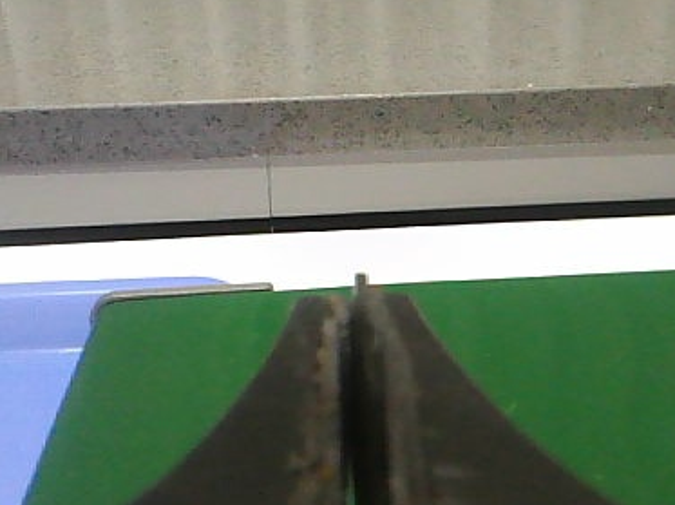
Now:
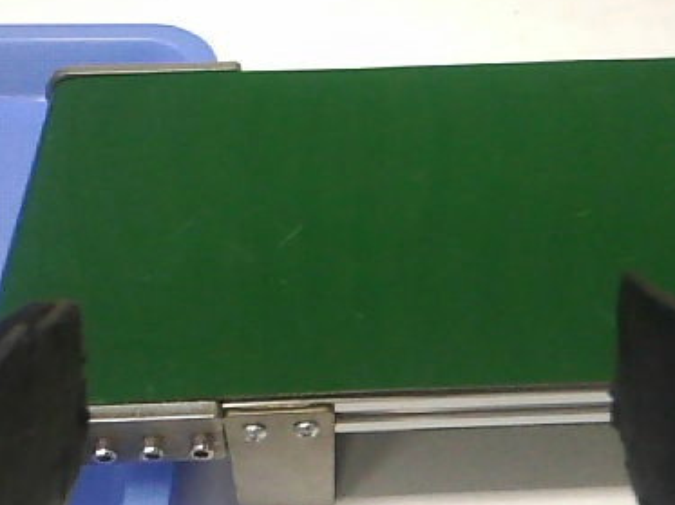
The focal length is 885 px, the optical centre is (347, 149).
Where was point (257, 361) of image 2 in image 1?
out of view
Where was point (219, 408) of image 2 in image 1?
out of view
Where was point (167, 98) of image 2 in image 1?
[202, 313]
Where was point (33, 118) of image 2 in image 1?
[66, 362]
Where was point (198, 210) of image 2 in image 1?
[228, 402]
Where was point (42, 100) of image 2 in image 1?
[79, 352]
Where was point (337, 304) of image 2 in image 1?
hidden
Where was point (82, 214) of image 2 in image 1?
[115, 408]
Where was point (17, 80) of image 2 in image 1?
[55, 333]
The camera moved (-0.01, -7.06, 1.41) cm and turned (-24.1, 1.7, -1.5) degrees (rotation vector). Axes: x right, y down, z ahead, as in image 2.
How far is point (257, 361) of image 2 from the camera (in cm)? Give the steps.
In image 1: out of view, so can't triangulate
Depth by eye ≈ 27.3 cm
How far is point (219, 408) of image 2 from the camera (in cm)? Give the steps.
In image 1: out of view, so can't triangulate
Depth by eye ≈ 26.5 cm
